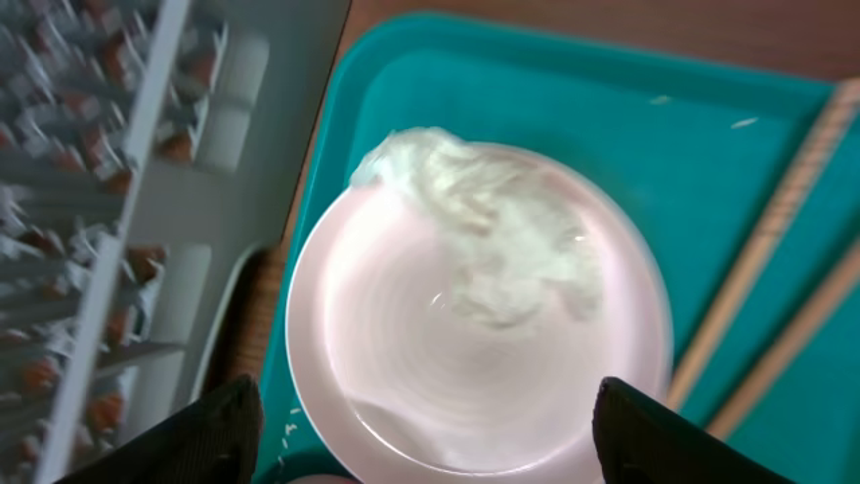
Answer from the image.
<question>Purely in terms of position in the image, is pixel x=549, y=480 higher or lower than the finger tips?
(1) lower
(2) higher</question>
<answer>(1)</answer>
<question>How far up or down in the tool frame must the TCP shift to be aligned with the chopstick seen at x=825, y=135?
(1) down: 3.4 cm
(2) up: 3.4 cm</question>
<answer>(2)</answer>
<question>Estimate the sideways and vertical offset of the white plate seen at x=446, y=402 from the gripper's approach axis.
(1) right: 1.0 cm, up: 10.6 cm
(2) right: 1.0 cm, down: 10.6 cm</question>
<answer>(2)</answer>
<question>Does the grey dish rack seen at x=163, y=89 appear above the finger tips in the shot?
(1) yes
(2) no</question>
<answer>(1)</answer>
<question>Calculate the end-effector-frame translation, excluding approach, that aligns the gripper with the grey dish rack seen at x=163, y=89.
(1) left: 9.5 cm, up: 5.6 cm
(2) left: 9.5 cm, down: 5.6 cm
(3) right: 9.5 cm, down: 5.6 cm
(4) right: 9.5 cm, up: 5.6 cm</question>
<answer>(1)</answer>
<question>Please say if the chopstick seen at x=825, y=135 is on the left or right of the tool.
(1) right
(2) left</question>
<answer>(1)</answer>
